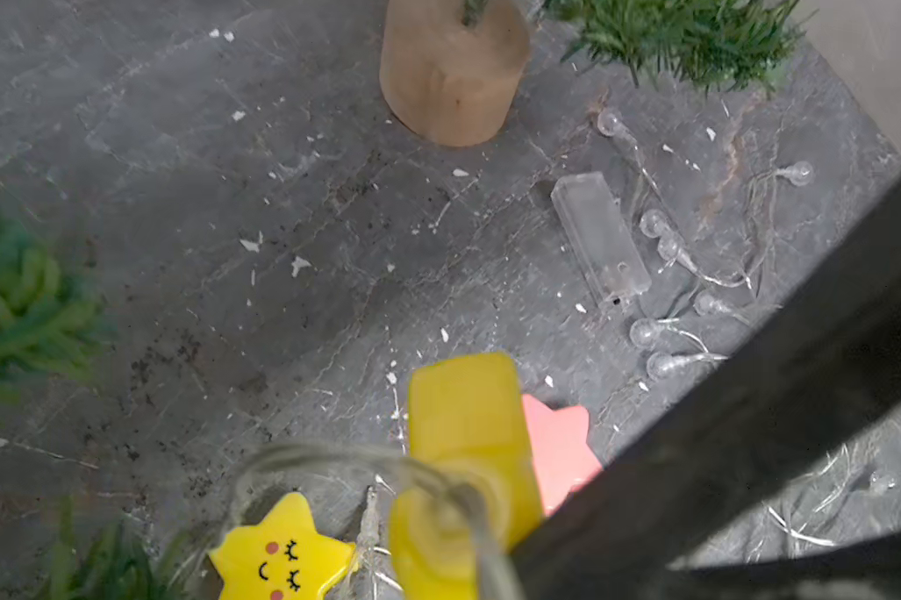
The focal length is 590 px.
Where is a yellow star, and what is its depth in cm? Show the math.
Pixel: (275, 559)
Opposite edges: (213, 563), (346, 573)
Apparent size = sqrt((346 - 213)^2 + (573 - 563)^2) = 133 px
True size: about 5.3 cm
Distance = focal length * true size / apparent size = 590 * 5.3 / 133 = 23.5 cm
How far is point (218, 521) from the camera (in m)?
0.250
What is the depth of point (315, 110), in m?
0.334
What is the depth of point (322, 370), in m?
0.286
